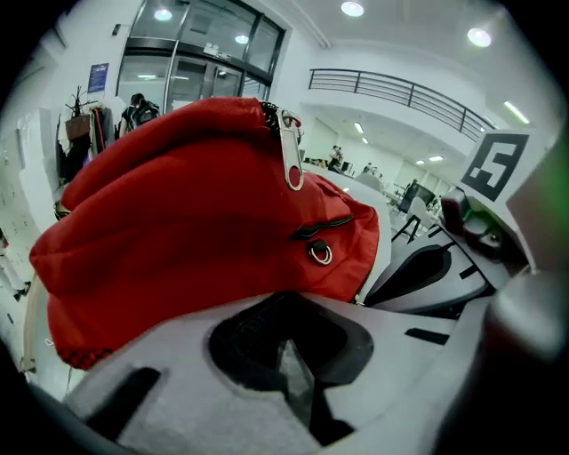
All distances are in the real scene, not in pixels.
The Euclidean distance from the spot at (337, 109) to the spot at (346, 114) measures 0.38m.
The image puts the spot at (342, 107) at a depth of 2.79m.
The straight-line distance between the spot at (315, 120) and the spot at (373, 211) is 5.80m.
